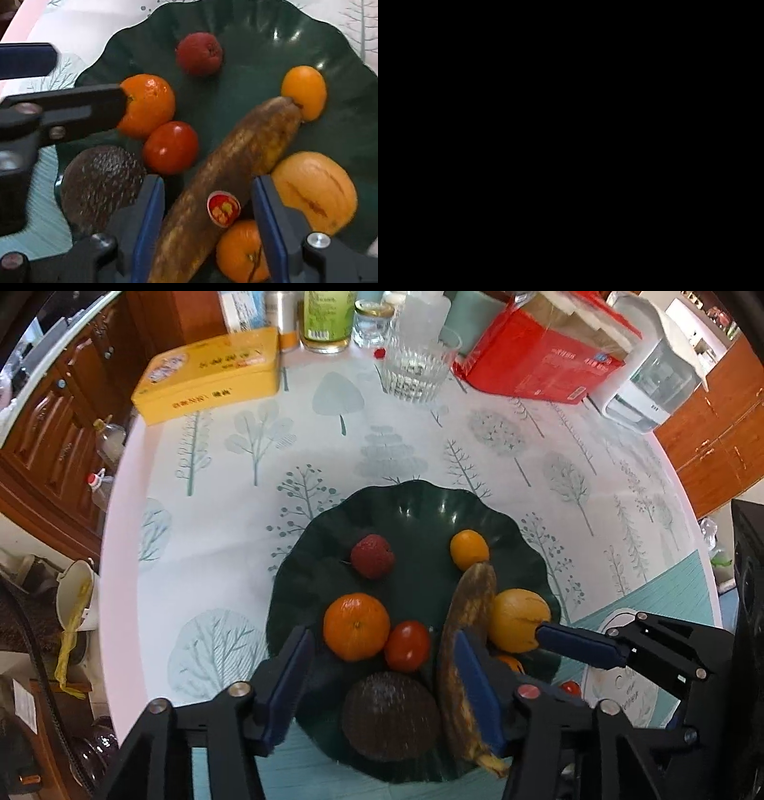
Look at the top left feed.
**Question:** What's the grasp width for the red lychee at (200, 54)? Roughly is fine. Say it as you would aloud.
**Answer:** four centimetres

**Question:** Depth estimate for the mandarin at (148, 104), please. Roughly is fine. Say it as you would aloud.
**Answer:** twenty centimetres

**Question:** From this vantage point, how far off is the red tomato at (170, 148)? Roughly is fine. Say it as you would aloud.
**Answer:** nineteen centimetres

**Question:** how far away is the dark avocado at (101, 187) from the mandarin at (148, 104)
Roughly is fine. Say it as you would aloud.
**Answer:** six centimetres

